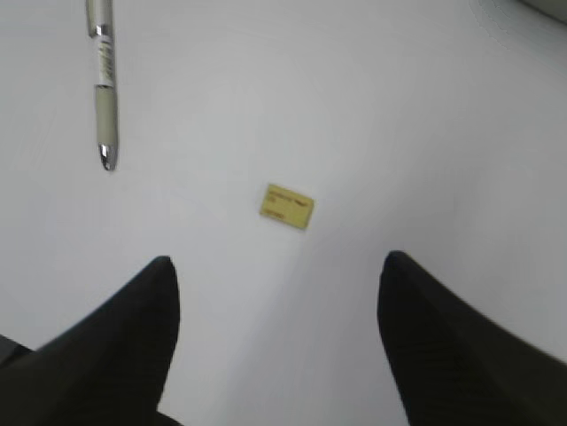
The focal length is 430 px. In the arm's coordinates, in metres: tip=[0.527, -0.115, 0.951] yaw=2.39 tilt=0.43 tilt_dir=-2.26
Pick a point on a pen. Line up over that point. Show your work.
Pen: at (104, 82)
Where the gripper would land: (283, 235)
Error right in the image: about -0.115 m
Error up in the image: about 0.100 m
Image right, in the arm's axes = (cos(yaw), sin(yaw)) = (cos(2.39), sin(2.39)) = (-0.731, 0.683)
Image up, in the arm's axes = (-sin(yaw), cos(yaw)) = (-0.683, -0.731)
Move = error right * image right + error up * image up = -0.115 * (-0.731, 0.683) + 0.100 * (-0.683, -0.731) = (0.016, -0.152) m
Target = tip + move = (0.527, -0.115) + (0.016, -0.152) = (0.543, -0.267) m
Distance to move = sqrt(0.016^2 + (-0.152)^2) = 0.153 m
Lined up already (within 0.02 m)? 0.153 >= 0.02, so no
